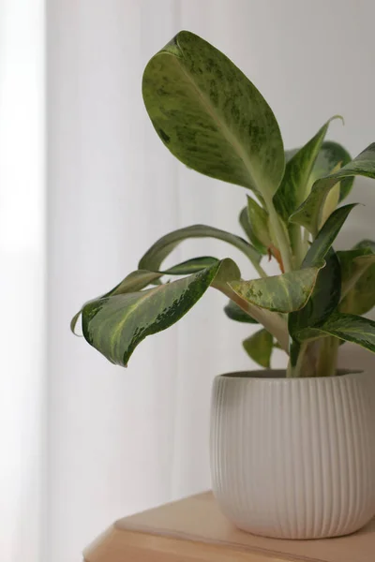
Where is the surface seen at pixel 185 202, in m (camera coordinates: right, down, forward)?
(0.00, -0.13, 1.07)

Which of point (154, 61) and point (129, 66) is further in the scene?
point (129, 66)

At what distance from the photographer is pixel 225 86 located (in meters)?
0.59

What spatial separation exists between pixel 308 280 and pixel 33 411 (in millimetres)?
581

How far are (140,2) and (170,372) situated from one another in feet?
1.99

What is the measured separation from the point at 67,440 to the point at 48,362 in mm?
126

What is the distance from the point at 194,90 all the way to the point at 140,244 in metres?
0.45

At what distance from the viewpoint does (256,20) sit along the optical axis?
1.02m

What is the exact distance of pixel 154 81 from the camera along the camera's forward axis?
1.98 ft

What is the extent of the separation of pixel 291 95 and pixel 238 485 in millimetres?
622

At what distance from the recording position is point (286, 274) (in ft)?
1.74

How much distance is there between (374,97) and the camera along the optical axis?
2.96 ft

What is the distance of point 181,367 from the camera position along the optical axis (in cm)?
103

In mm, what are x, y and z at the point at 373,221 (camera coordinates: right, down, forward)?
(267, -85, 899)

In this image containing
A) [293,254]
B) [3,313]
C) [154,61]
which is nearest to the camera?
[154,61]

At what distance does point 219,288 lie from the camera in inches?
24.4

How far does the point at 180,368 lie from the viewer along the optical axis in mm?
1031

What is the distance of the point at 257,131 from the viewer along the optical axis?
614 millimetres

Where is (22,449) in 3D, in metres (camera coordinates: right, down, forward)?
(-0.25, 0.25, 0.94)

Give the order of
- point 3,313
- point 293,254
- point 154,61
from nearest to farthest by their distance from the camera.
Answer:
point 154,61
point 293,254
point 3,313

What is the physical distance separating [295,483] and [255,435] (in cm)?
6

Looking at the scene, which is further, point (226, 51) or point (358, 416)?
point (226, 51)

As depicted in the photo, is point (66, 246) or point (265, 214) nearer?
point (265, 214)
